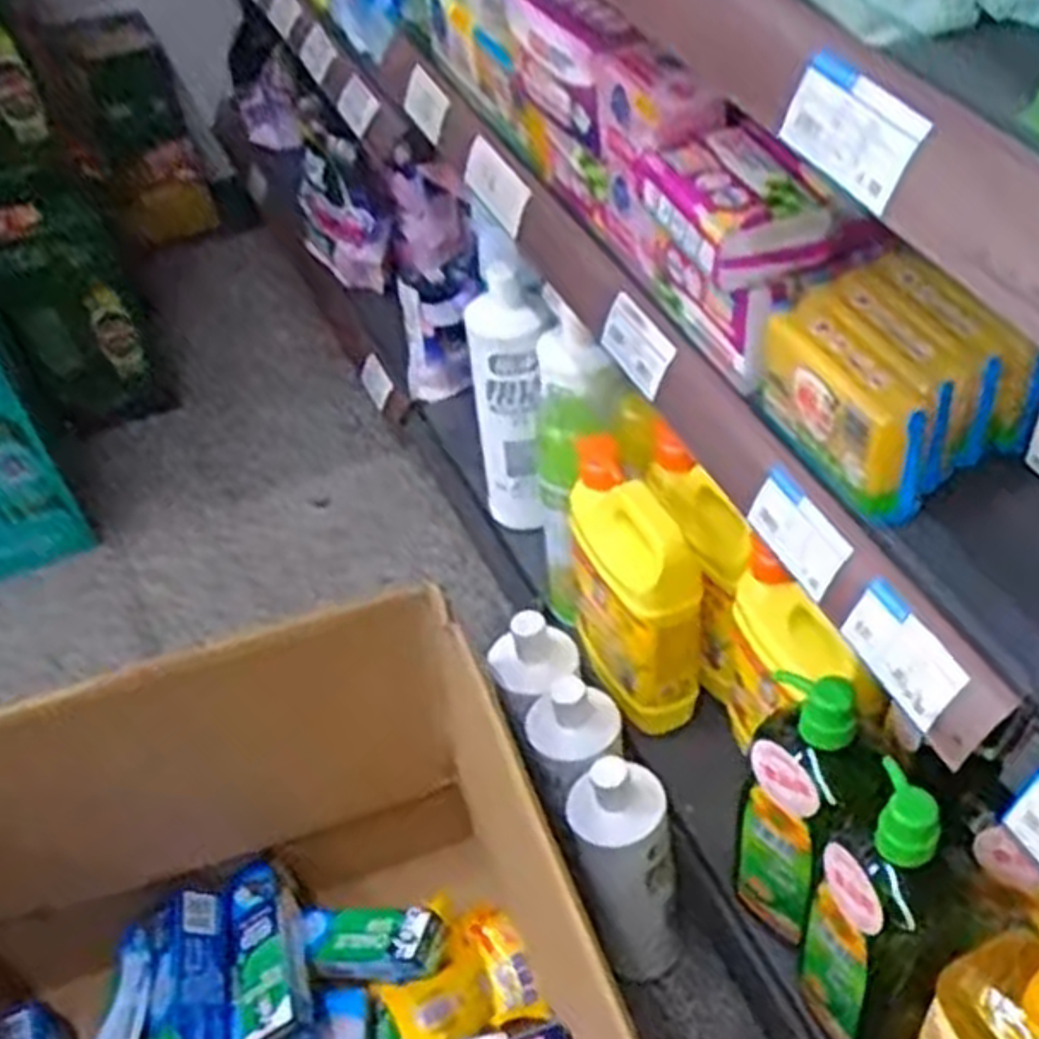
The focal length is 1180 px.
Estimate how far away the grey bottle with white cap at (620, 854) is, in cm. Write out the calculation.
Edge pixels: (606, 756), (651, 981)
Actual span ≈ 18.5 cm
Apparent span = √((651 − 606)² + (981 − 756)²) = 229 px
Distance from the camera = focal length × actual span / apparent span = 1180 × 18.5 / 229 = 95.3 cm
